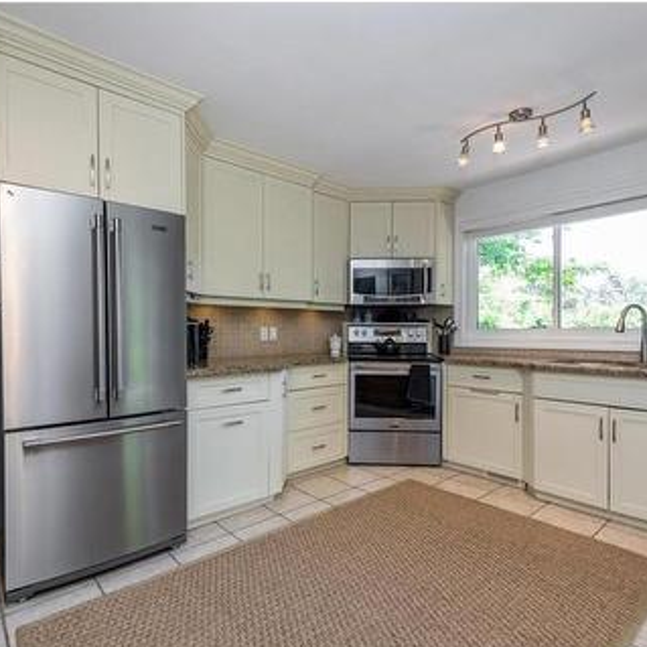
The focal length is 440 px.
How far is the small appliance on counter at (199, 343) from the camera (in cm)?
275.4
